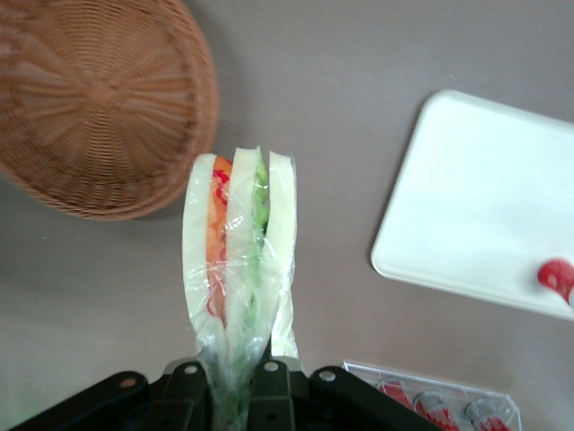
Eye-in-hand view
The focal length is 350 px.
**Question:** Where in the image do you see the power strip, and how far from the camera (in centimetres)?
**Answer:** not found

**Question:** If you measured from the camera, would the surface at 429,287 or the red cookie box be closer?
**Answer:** red cookie box not found

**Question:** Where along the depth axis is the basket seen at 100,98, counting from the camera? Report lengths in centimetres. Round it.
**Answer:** 42 cm

